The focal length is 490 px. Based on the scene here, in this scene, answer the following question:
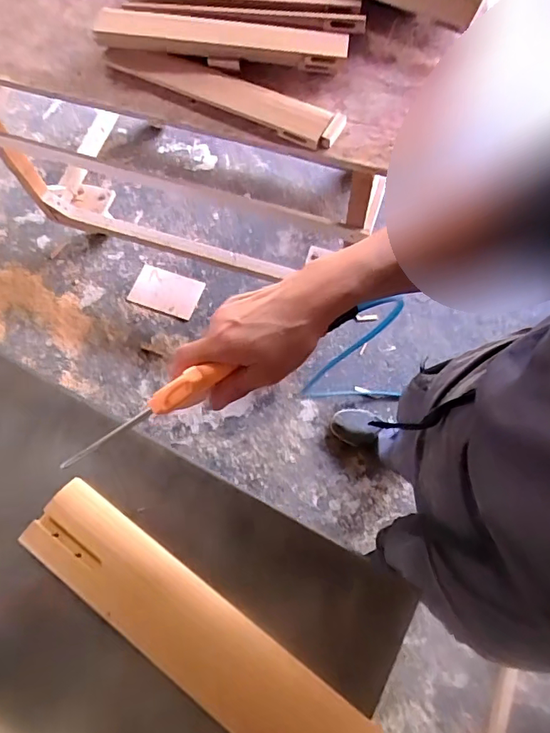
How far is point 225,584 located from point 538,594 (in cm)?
28.7

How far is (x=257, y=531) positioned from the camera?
0.527 meters

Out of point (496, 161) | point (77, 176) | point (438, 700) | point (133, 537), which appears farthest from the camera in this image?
point (496, 161)

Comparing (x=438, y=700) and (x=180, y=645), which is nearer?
(x=180, y=645)

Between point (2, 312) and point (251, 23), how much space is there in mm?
1250

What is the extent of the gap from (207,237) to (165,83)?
2.776ft

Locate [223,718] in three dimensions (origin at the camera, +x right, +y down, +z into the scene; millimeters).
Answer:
(-45, 312, 435)

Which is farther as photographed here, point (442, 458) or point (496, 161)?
point (496, 161)

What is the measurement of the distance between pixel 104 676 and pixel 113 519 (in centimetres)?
16.2

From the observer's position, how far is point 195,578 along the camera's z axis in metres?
0.503

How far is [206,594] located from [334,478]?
3.149ft

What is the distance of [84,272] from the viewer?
1700mm

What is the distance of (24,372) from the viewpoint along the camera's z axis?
0.568m

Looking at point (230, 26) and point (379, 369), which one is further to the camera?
point (379, 369)

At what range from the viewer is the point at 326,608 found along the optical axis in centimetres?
48.9

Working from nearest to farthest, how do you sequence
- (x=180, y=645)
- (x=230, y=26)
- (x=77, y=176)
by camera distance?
(x=180, y=645) → (x=230, y=26) → (x=77, y=176)

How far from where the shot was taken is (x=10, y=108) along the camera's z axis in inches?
74.22

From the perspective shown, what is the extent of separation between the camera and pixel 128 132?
6.132 ft

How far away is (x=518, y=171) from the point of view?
8.117 ft

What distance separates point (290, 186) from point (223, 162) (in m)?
0.260

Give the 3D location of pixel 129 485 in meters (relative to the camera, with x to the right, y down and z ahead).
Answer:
(-0.157, 0.128, 0.530)

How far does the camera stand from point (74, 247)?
68.36 inches

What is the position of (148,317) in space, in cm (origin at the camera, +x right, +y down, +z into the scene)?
(-41.7, -16.0, 162.2)
